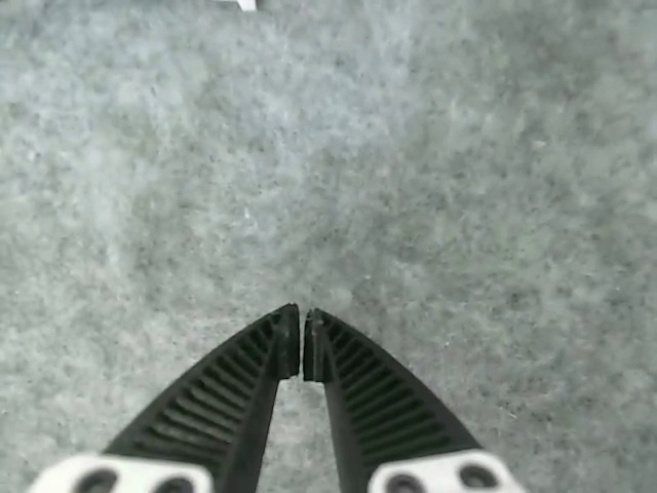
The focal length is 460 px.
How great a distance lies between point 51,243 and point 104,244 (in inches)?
0.58

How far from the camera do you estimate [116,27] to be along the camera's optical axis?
0.403 ft

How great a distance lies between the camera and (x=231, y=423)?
0.286 ft

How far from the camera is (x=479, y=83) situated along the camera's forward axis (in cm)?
12.5

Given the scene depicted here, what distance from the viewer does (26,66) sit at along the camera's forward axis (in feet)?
0.409

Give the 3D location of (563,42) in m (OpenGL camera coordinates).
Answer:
(0.063, 0.053, -0.124)

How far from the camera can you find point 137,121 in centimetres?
12.6

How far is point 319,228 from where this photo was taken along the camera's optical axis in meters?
0.129

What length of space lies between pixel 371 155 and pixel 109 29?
7.7 cm

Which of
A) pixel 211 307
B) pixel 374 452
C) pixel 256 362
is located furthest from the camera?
pixel 211 307

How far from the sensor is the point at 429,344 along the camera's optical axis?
0.437 feet

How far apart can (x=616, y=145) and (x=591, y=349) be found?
0.057 metres

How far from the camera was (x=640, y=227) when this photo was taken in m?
0.129

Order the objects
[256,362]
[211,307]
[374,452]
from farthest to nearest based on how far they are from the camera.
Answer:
1. [211,307]
2. [256,362]
3. [374,452]

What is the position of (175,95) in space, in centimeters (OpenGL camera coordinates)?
(-4.0, 3.9, -12.5)

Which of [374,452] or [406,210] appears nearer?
[374,452]

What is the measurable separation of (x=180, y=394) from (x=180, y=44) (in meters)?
0.088

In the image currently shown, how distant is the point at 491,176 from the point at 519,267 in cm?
2.7

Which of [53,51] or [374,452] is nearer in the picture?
[374,452]

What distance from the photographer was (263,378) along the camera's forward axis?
0.101 m

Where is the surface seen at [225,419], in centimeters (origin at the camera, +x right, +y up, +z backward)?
(-1.9, -3.3, -8.8)

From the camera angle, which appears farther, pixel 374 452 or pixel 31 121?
pixel 31 121

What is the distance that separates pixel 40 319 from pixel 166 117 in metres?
0.068
